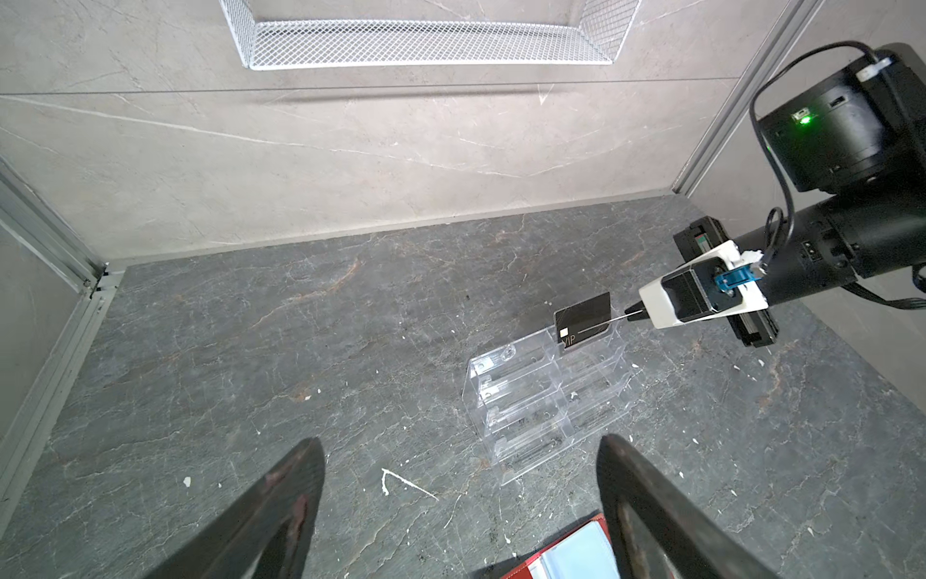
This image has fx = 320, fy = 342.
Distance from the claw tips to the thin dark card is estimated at 0.331 metres.
